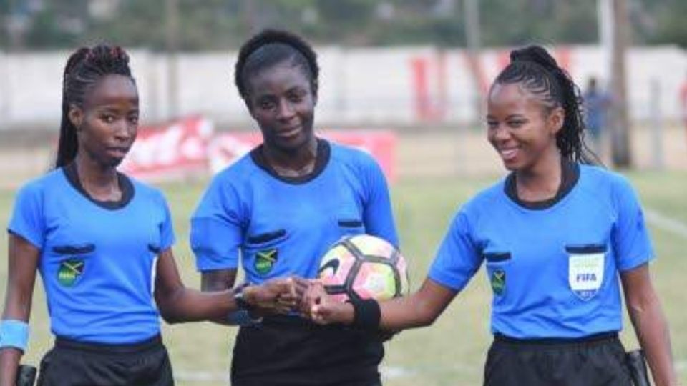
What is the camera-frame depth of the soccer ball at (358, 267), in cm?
973.0
